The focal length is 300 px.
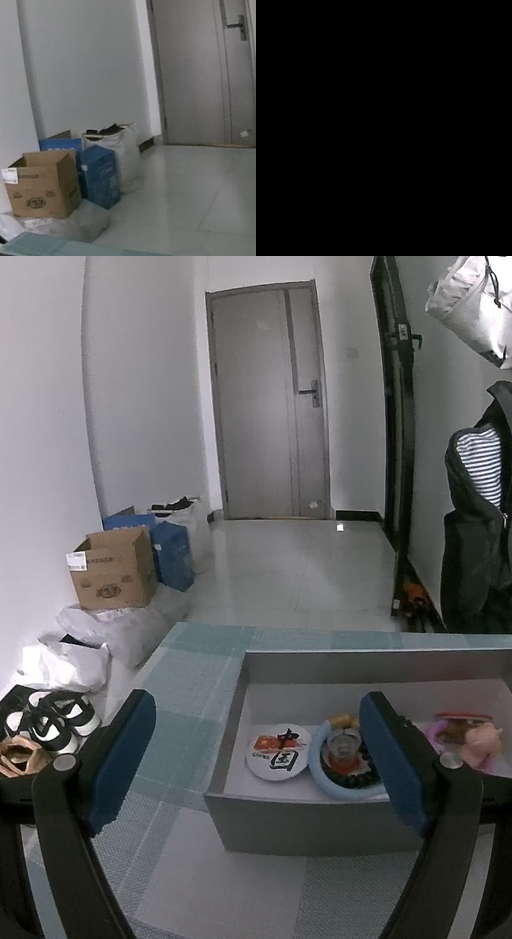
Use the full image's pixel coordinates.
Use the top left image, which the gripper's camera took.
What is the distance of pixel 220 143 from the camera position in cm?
243.7

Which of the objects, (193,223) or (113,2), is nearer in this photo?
(193,223)

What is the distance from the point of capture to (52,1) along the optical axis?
1.56 metres

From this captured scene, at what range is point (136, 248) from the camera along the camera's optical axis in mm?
1049

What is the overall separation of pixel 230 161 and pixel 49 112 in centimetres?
125.1

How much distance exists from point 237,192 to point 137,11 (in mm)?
1744

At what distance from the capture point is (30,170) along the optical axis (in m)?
1.09

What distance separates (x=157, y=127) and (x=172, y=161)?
559 mm

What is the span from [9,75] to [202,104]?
1645 millimetres

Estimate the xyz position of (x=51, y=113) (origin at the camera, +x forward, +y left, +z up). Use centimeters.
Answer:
(153.6, 39.3, 8.6)

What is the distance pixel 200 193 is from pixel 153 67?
135.1 cm

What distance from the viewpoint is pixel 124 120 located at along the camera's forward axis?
87.90 inches

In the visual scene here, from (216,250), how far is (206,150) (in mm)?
1445

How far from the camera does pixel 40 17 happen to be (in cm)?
147.9

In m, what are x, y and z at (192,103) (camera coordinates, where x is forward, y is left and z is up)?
(2.502, -0.530, 0.220)

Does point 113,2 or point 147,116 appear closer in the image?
point 113,2

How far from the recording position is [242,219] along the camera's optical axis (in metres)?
1.18

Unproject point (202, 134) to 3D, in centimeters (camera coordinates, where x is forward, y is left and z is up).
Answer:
(249.9, -62.5, -4.0)

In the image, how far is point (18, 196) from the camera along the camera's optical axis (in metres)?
1.12

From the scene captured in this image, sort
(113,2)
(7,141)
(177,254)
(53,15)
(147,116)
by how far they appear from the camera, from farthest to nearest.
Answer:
(147,116) → (113,2) → (53,15) → (7,141) → (177,254)

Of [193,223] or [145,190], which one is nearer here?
[193,223]

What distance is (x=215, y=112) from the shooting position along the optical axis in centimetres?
241.7

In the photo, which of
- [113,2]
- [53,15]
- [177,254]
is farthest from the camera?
[113,2]
